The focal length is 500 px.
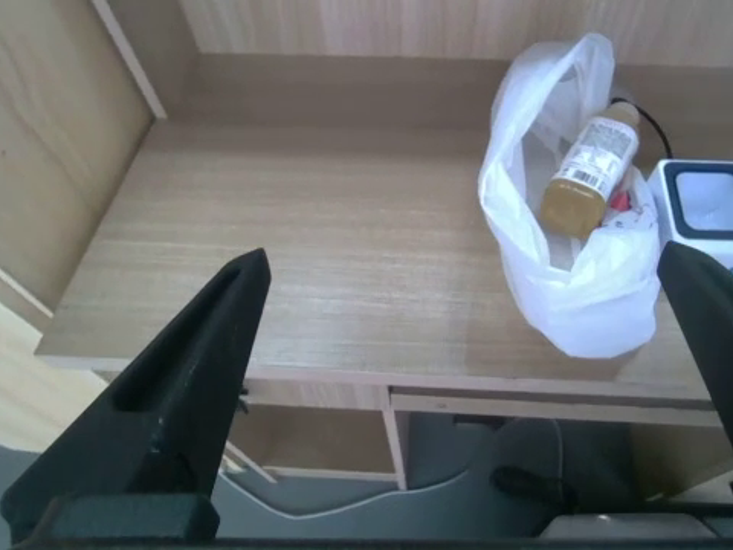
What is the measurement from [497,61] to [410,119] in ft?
0.486

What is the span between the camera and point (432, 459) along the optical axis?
3.095 ft

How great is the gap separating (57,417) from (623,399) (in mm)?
722

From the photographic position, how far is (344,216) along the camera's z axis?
0.481m

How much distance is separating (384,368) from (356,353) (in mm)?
25

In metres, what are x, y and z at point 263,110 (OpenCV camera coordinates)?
(-0.114, -0.181, 0.578)

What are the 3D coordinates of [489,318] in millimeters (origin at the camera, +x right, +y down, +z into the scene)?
(101, 36, 410)

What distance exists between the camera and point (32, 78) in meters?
0.433

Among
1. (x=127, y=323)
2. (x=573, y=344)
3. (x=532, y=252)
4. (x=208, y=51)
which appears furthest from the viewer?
(x=208, y=51)

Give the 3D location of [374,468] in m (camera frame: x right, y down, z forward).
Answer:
(0.014, 0.325, 0.846)

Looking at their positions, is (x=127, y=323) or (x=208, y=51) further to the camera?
(x=208, y=51)

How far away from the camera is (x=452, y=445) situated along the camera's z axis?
953 millimetres

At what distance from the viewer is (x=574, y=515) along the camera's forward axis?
2.841 ft

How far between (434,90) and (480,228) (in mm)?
207

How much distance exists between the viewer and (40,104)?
0.442 meters

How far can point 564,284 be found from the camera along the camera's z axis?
0.302m

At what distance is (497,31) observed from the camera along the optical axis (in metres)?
0.573

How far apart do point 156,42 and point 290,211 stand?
0.245 meters

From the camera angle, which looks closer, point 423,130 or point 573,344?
point 573,344

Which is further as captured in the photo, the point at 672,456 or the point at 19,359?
the point at 672,456

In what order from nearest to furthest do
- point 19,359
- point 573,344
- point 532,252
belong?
point 532,252, point 573,344, point 19,359

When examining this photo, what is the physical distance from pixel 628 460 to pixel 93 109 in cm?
98.6

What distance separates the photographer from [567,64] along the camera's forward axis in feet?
1.295
